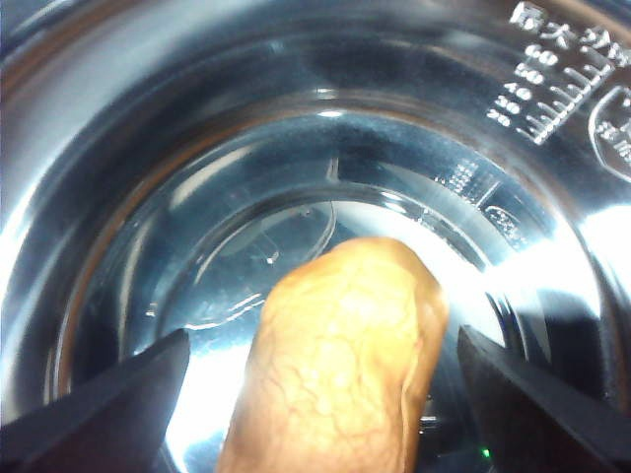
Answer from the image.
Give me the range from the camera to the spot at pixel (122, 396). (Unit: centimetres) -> 8.9 cm
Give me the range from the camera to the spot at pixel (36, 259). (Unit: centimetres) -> 13.8 cm
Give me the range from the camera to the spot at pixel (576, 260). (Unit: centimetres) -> 13.0 cm
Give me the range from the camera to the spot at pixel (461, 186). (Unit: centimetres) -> 15.6 cm
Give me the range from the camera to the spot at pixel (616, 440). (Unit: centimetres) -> 7.2 cm
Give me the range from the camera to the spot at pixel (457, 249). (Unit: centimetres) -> 17.1 cm
